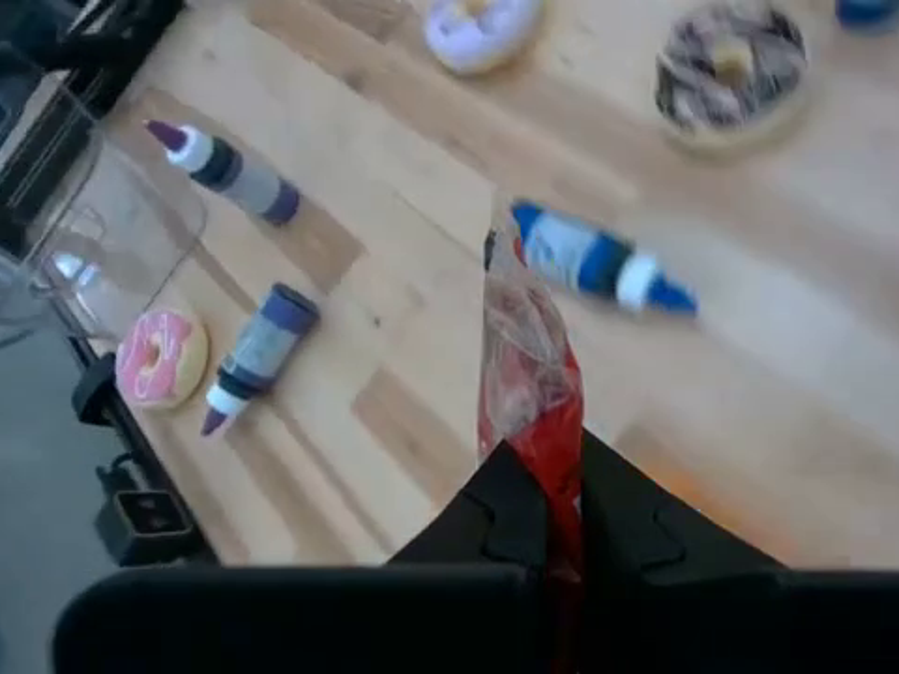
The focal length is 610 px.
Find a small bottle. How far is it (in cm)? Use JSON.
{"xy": [575, 253], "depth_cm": 32.7}
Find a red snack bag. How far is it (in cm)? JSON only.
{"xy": [530, 412], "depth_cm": 9.3}
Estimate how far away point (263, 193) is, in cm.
44.9
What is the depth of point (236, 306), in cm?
47.9
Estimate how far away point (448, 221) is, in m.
0.412
